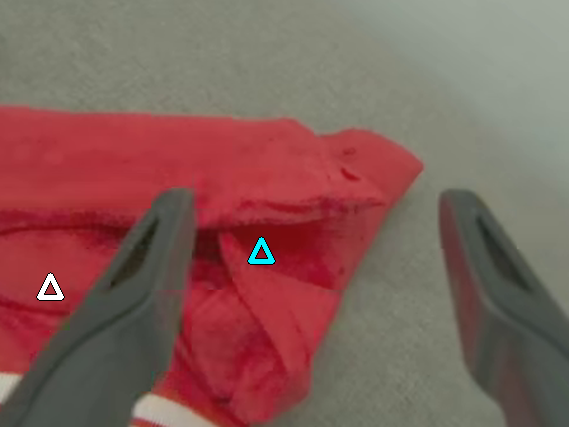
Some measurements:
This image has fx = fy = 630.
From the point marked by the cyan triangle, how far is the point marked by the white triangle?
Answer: Estimated: 7.6 cm.
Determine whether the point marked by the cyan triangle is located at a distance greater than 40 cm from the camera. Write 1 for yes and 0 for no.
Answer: 0
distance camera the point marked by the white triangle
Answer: 21.7 cm, roughly.
